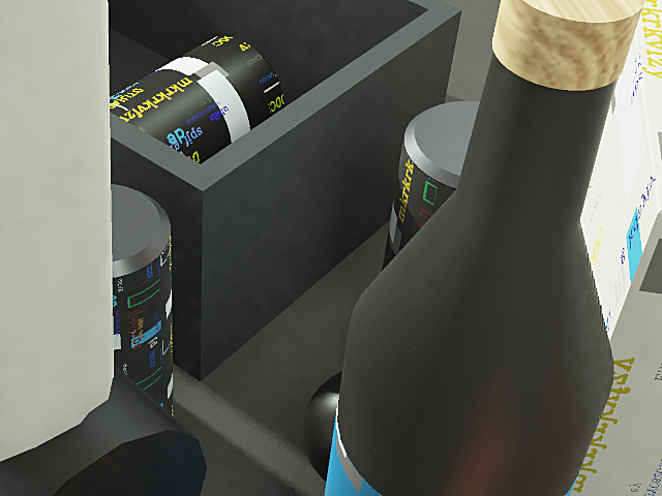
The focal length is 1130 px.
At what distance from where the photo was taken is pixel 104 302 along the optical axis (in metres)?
0.283

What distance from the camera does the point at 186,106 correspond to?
0.593 meters

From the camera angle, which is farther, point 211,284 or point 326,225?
point 326,225

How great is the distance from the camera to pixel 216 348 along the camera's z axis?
539 millimetres

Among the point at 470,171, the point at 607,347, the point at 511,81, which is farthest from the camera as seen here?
the point at 607,347

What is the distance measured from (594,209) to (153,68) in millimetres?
382

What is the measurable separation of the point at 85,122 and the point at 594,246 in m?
0.231

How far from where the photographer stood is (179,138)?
58.4 centimetres

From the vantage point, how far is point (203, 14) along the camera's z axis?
69.1cm

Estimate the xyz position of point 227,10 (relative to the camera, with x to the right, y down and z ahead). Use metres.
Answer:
(-0.062, -0.143, 0.676)

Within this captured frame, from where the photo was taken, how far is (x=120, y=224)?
0.421 m

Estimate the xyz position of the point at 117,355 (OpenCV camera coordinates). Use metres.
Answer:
(-0.082, 0.042, 0.434)

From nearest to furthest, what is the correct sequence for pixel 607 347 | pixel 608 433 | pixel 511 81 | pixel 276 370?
pixel 511 81
pixel 607 347
pixel 608 433
pixel 276 370

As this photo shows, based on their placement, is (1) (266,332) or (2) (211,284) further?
(1) (266,332)

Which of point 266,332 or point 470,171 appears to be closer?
point 470,171

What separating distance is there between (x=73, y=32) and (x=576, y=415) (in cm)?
16.3

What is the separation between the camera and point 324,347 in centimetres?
56.5

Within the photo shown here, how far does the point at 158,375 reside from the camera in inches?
18.09

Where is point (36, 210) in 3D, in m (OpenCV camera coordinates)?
(-0.063, -0.008, 0.241)

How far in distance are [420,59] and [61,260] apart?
1.142 ft

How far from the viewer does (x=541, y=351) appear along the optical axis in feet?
0.936

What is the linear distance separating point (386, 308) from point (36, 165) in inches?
4.24

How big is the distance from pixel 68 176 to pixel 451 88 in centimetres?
52.7
